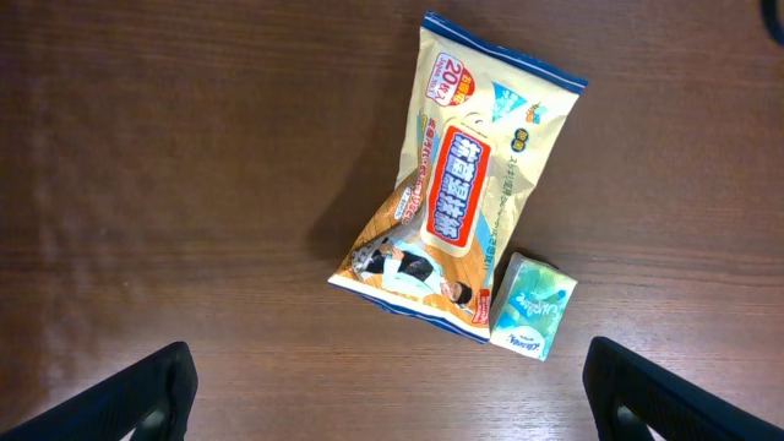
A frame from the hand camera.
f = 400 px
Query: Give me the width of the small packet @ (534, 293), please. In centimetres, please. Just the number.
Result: 5.5
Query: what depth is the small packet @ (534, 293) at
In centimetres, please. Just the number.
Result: 31.6
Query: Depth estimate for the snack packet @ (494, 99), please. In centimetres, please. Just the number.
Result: 30.0
